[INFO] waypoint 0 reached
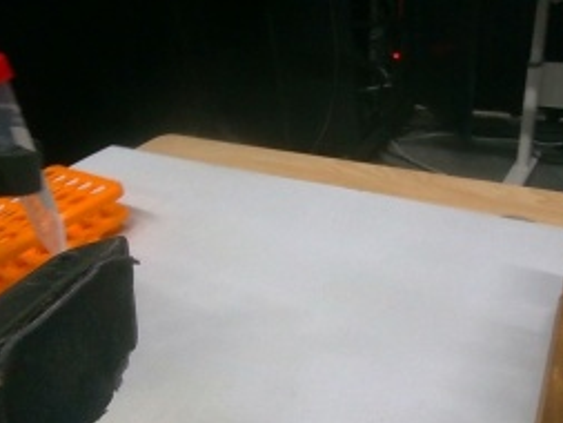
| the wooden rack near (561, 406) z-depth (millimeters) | 167 |
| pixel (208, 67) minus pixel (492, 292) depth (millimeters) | 1337 |
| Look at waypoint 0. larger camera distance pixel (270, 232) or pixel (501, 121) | pixel (501, 121) |
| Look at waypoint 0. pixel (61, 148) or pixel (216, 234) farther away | pixel (61, 148) |
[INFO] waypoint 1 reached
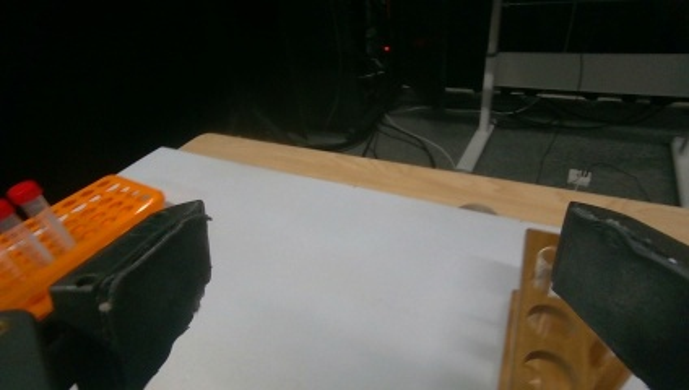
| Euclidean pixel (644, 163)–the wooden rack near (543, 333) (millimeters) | 1621 |
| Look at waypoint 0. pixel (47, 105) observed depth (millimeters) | 1211 |
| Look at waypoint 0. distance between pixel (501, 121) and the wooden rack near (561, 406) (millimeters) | 2135 |
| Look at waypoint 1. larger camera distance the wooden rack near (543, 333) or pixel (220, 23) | pixel (220, 23) |
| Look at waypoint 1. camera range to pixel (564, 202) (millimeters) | 414 |
